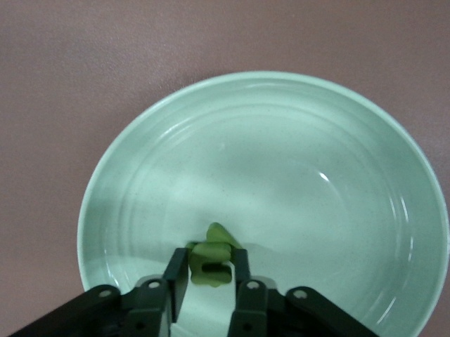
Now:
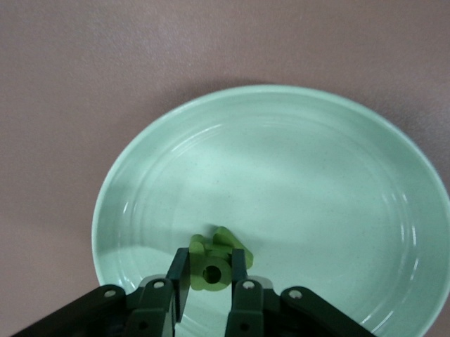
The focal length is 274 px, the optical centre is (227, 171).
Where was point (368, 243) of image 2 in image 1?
[363, 238]
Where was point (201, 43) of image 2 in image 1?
[197, 37]
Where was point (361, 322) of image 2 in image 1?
[361, 321]
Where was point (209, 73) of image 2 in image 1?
[204, 66]
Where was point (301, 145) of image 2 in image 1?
[295, 137]
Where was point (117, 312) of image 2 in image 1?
on the gripper
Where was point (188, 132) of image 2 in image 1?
[183, 122]
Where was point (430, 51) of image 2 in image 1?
[413, 50]
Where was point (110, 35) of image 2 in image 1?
[106, 26]
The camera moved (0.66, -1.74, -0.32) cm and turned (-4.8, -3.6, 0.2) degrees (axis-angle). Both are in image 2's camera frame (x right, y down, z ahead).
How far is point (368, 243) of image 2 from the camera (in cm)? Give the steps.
Same point in image 1: (363, 238)
Lens distortion: small
With the camera's turn undone = (363, 238) rotated by (4.8, 3.6, -0.2) degrees = (383, 215)
Parallax in y = 215 - 243 = -28 px
Pixels from centre = 215 - 171 = 44 px
Depth = (focal length × move down - pixels from centre × move ahead) / parallax = (274 × (-1.74) - 44 × (-0.32)) / (-28) = (-476.76 - (-14.08)) / (-28) = -462.68 / (-28) = 16.5 cm
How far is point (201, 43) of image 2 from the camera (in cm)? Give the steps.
Same point in image 1: (197, 37)
Lens distortion: small
With the camera's turn undone = (197, 37) rotated by (4.8, 3.6, -0.2) degrees = (213, 8)
Parallax in y = 8 - 43 = -35 px
Pixels from centre = 8 - 171 = -163 px
Depth = (focal length × move down - pixels from centre × move ahead) / parallax = (274 × (-1.74) - (-163) × (-0.32)) / (-35) = (-476.76 - 52.16) / (-35) = -528.92 / (-35) = 15.1 cm
